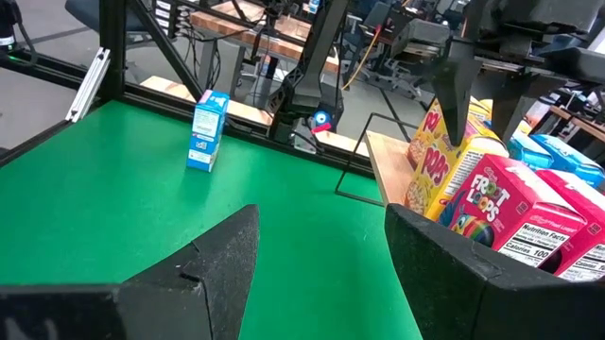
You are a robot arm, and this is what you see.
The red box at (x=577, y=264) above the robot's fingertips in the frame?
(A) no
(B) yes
A
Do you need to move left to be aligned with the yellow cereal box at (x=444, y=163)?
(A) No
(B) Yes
A
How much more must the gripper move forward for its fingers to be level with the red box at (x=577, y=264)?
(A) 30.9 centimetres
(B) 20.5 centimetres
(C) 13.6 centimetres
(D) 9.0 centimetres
D
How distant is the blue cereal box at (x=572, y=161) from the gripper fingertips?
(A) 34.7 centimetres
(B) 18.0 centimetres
A
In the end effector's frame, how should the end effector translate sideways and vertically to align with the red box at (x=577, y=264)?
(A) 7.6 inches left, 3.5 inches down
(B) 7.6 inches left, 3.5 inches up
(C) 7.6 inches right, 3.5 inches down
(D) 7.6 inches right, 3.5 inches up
C
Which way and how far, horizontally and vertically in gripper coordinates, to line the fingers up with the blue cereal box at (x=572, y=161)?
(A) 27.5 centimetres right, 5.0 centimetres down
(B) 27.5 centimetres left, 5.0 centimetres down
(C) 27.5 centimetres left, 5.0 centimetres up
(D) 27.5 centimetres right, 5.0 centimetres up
A
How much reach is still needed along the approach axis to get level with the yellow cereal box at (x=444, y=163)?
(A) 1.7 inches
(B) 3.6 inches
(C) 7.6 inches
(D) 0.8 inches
C
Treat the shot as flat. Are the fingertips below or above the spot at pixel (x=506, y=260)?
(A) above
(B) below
A
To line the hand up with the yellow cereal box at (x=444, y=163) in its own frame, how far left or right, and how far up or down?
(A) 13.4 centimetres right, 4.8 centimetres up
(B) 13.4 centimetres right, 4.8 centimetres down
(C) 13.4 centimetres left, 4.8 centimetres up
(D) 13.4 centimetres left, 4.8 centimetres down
B
